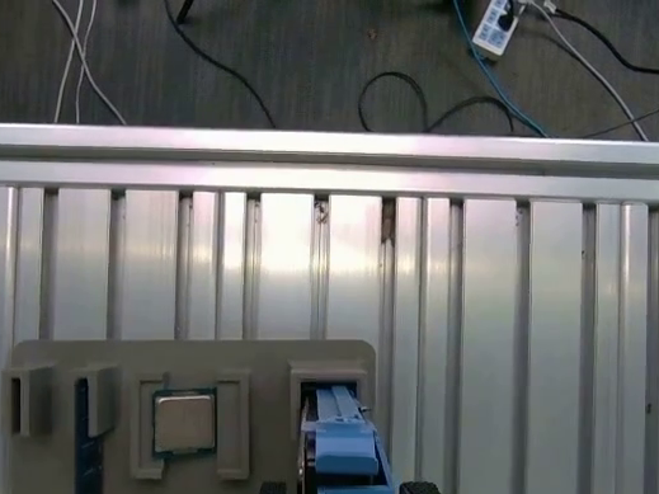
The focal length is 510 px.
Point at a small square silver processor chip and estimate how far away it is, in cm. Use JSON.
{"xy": [183, 423], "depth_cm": 27.5}
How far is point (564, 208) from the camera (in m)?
0.30
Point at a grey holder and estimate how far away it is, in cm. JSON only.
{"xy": [254, 362], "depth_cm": 28.5}
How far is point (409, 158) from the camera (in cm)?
29.8
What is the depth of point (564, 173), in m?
0.30
